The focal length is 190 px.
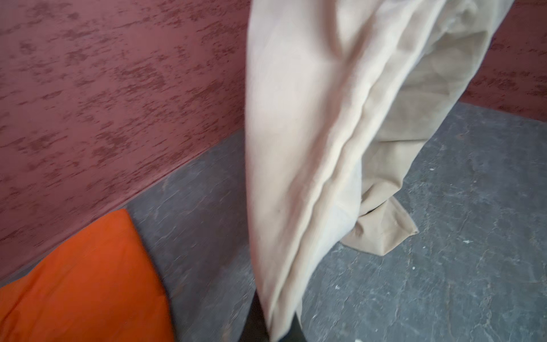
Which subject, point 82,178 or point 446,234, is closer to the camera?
point 446,234

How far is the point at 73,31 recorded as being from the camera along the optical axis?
295 millimetres

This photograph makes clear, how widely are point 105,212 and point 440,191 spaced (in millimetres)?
687

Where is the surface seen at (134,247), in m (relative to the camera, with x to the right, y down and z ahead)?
(-0.237, 0.126, 0.333)

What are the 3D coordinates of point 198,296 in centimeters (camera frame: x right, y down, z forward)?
(-11.1, 18.0, 29.2)

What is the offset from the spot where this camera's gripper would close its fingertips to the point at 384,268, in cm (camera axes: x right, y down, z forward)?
(16.6, 8.4, 18.7)

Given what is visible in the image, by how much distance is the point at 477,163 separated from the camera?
37.4 cm

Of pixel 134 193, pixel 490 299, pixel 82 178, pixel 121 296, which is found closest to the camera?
pixel 490 299

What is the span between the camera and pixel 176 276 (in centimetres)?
31.6

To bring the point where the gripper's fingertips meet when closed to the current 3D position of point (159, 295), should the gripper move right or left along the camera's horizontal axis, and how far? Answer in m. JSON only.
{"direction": "left", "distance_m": 0.164}

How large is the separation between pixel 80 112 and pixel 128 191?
0.615 feet

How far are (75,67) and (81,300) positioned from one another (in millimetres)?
342

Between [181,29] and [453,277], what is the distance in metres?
0.60

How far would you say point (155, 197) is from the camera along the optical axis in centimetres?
43.7

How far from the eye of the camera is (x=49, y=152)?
0.34 m

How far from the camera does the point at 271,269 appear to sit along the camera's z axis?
0.274ft

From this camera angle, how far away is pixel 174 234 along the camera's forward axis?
0.37 meters

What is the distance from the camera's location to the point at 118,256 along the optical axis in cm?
32.2

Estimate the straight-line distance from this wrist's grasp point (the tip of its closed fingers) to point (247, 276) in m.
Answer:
0.23

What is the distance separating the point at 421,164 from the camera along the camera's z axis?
39.2cm

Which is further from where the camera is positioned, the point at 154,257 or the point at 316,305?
the point at 154,257

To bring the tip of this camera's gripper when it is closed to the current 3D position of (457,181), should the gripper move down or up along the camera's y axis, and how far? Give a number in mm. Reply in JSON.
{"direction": "up", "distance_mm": 30}

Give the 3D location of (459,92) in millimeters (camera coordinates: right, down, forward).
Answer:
(144, -55, 146)

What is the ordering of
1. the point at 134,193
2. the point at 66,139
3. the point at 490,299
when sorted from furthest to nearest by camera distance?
1. the point at 134,193
2. the point at 66,139
3. the point at 490,299

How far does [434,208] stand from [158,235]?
504mm

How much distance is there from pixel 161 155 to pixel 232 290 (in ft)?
1.14

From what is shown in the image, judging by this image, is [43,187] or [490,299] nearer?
[490,299]
